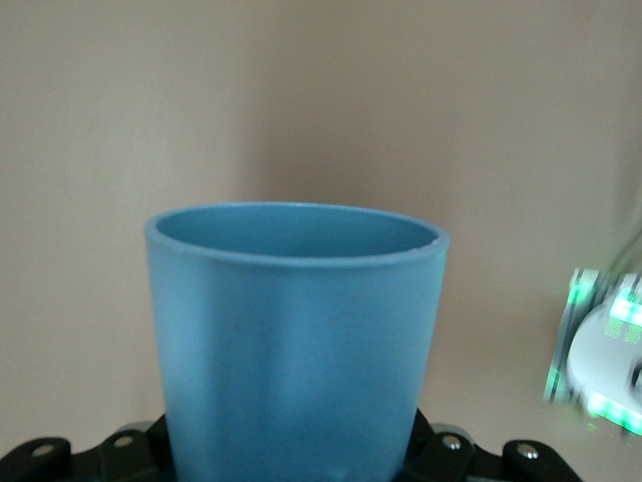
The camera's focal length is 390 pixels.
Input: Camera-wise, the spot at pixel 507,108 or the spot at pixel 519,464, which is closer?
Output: spot at pixel 519,464
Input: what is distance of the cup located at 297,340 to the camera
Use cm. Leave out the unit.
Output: 8.1
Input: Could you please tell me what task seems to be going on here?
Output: The gripper seems to be grasping or holding a blue cup.
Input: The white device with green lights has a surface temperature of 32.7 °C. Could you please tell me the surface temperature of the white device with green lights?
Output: 32.7 °C
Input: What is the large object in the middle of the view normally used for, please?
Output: Holding drinks
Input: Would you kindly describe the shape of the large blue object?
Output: It is round and open at the top, tapering to be narrower towards the bottom.
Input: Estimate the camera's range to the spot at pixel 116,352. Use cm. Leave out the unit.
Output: 40.1
